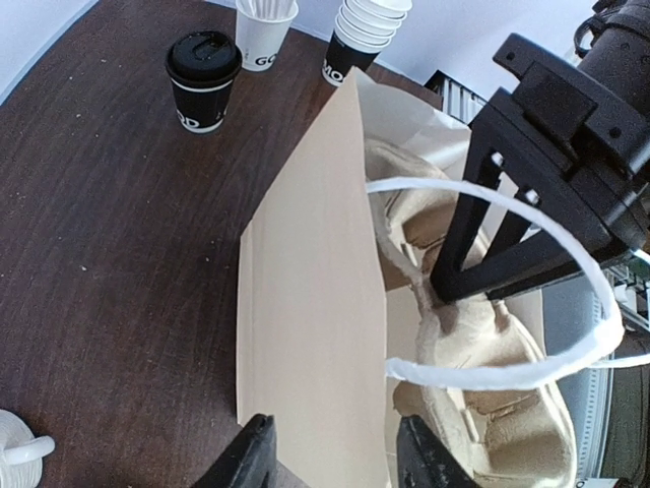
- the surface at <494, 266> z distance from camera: 0.119 meters
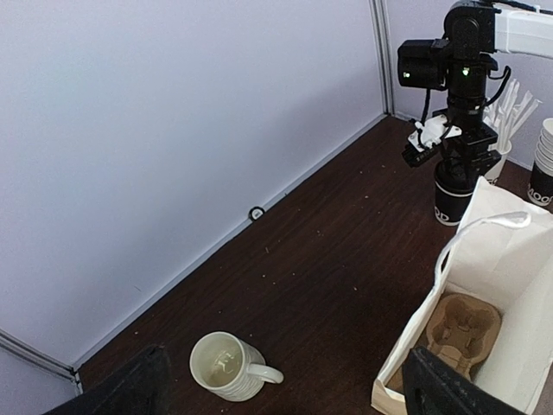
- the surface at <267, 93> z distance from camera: 0.579 meters
